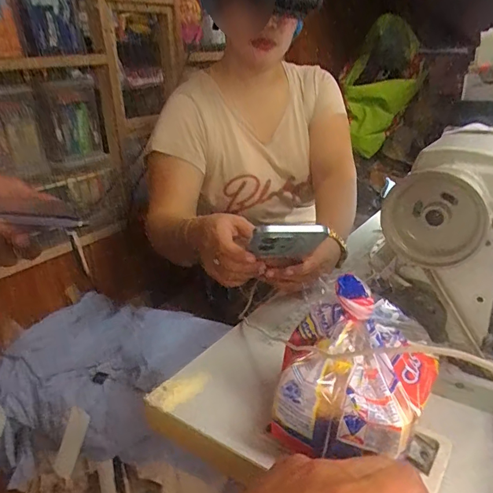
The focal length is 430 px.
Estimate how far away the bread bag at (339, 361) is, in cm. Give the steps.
Endpoints: (349, 274), (349, 458)
Real size ~ 15.2 cm
Size in the image = 458 - 274 = 184 px
Depth = focal length * real size / size in the image = 430 * 15.2 / 184 = 35.5 cm
